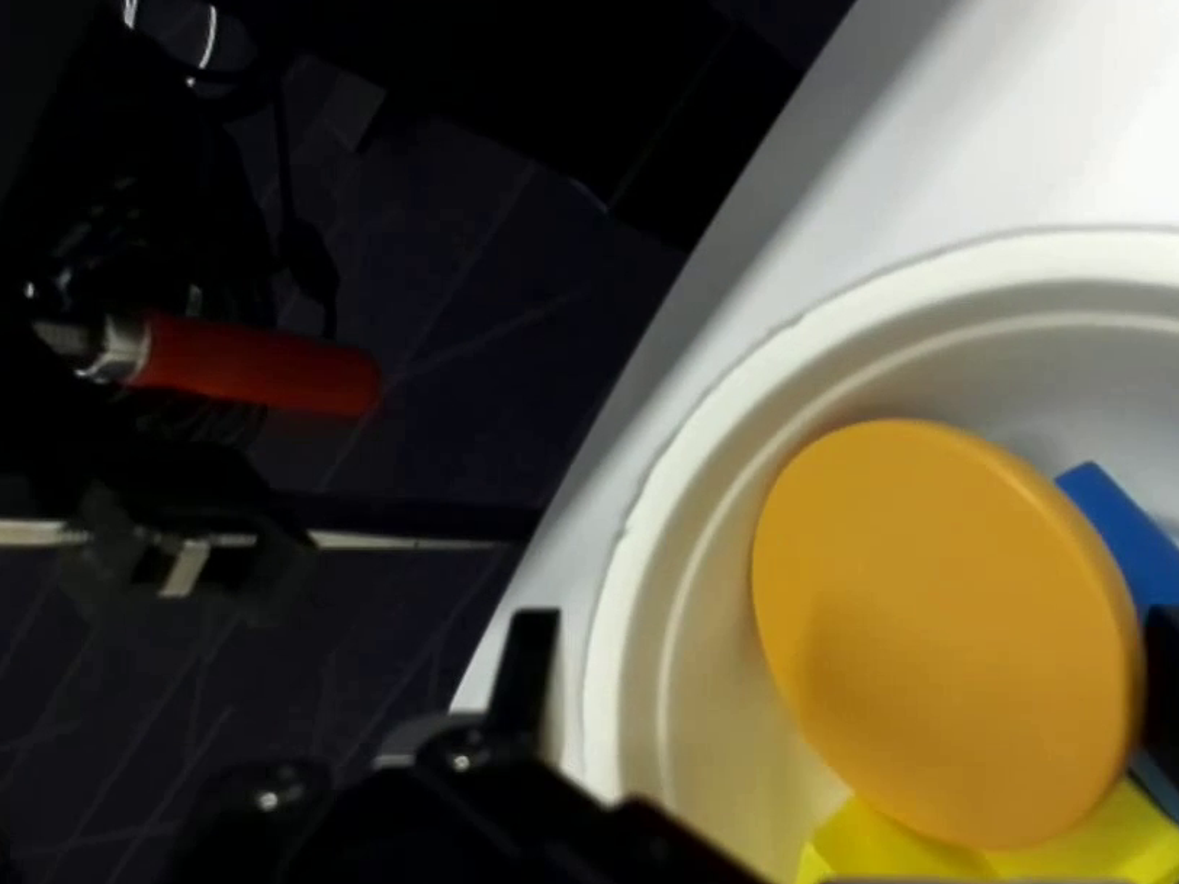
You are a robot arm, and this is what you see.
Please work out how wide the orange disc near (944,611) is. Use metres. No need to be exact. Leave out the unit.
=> 0.07
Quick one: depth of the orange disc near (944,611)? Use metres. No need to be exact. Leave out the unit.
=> 0.17
